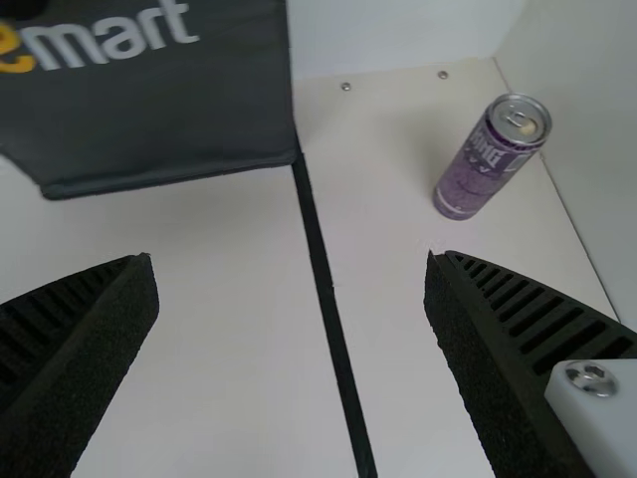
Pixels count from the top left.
Drag the black bag at column 126, row 94 horizontally toward the nearest side edge of the frame. Which of its sides is at the front, right or left? Answer in JSON.
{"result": "left"}
If this photo were flipped left to right, which half would the part of the black bag at column 126, row 94 appear in, left or right? Answer in JSON.
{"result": "right"}
